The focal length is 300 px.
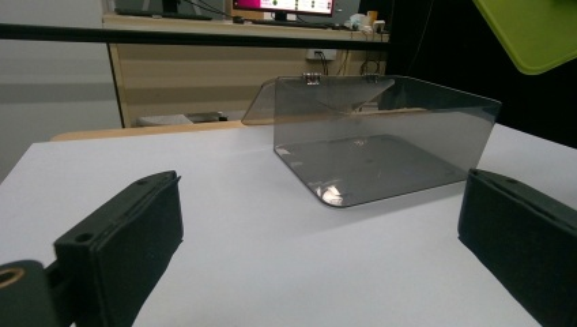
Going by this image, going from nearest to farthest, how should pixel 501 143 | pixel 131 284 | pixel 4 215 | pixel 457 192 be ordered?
pixel 131 284, pixel 4 215, pixel 457 192, pixel 501 143

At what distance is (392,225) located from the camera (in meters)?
0.28

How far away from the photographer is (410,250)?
249 millimetres

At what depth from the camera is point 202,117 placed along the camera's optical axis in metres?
1.46

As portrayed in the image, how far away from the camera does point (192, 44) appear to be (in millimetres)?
1044

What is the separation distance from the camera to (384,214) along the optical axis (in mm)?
293

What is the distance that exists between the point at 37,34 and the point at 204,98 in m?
0.69

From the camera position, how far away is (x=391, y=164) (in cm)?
29.8

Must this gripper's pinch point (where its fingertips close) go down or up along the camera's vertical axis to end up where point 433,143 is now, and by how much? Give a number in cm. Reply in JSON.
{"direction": "up", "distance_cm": 2.8}

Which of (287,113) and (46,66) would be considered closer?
(287,113)

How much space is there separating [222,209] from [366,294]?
149mm

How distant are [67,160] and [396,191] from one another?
0.38 meters

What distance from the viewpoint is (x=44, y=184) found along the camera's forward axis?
296mm

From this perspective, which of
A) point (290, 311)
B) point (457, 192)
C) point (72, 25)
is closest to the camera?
point (290, 311)

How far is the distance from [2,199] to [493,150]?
0.63 m

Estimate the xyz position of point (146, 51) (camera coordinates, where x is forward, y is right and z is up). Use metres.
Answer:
(1.263, -0.614, 0.484)

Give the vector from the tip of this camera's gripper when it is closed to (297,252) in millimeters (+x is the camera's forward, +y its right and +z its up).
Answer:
(124, -3, -64)

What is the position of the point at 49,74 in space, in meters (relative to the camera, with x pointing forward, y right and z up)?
(1.136, -0.928, 0.347)

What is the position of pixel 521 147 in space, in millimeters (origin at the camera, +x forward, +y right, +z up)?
(497, 395, 27)

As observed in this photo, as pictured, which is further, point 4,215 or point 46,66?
point 46,66

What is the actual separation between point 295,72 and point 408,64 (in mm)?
572

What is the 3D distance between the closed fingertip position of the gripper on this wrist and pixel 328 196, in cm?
18.6

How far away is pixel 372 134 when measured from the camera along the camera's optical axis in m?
0.27

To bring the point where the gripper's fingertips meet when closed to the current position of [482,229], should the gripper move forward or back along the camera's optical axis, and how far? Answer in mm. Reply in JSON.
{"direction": "back", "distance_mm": 28}

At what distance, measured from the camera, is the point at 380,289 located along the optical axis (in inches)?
8.25

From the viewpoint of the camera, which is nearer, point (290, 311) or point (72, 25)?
point (290, 311)

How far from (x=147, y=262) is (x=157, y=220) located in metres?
0.01
